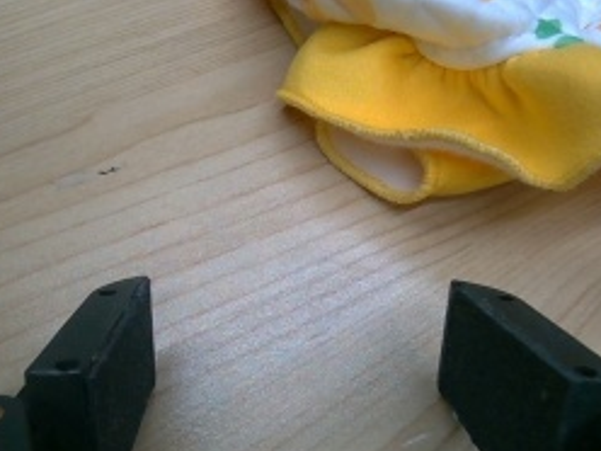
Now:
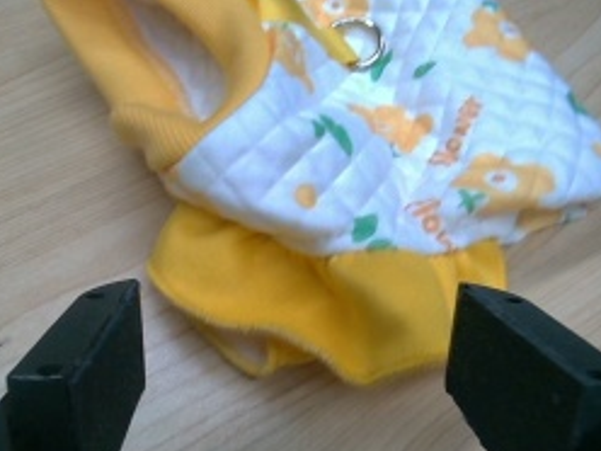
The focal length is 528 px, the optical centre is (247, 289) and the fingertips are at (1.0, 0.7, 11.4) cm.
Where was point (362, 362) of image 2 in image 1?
[554, 158]
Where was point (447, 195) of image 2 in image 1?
out of view
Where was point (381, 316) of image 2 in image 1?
[580, 102]
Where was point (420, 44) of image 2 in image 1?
out of view
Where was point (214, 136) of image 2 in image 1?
out of view
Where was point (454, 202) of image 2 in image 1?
out of view
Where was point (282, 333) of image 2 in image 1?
[452, 135]
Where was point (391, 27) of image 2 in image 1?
out of view
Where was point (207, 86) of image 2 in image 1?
out of view
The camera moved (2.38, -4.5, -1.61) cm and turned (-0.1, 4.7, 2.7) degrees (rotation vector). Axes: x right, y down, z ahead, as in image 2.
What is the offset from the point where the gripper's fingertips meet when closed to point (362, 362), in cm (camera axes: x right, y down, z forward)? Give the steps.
Same point in image 1: (554, 158)
Lens distortion: small
Corrected for the turn = (554, 158) rotated by (0.1, -4.7, -2.7) degrees = (493, 150)
Shift in y = 150 − 362 = -212 px
Pixels from centre = 150 − 289 = -139 px
Depth = (focal length × move down − pixels from centre × move ahead) / shift = (528 × (-4.5) − (-139) × (-1.61)) / (-212) = (-2376 − 223.79) / (-212) = -2599.79 / (-212) = 12.3 cm
Right of the camera = (x − centre x) × depth / focal length = (362 − 247) × 12.3 / 528 = 2.7 cm
Down from the camera = (y − centre y) × depth / focal length = (362 − 289) × 12.3 / 528 = 1.7 cm
From the fingertips = (right, down, depth) − fingertips = (2.7, 1.7, 12.3) − (1.0, 0.7, 11.4) = (1.7, 1.0, 0.9) cm
Would the fingertips close on that exact spot? maybe
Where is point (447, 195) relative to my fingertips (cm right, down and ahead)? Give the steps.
Same point in image 1: out of view, so can't triangulate
Estimated depth ≈ 14.8 cm
Right of the camera = (x − centre x) × depth / focal length = (447 − 247) × 14.8 / 528 = 5.6 cm
Down from the camera = (y − centre y) × depth / focal length = (195 − 289) × 14.8 / 528 = -2.6 cm
From the fingertips = (right, down, depth) − fingertips = (5.6, -2.6, 14.8) − (1.0, 0.7, 11.4) = (4.6, -3.3, 3.4) cm
Would the fingertips close on that exact spot? no
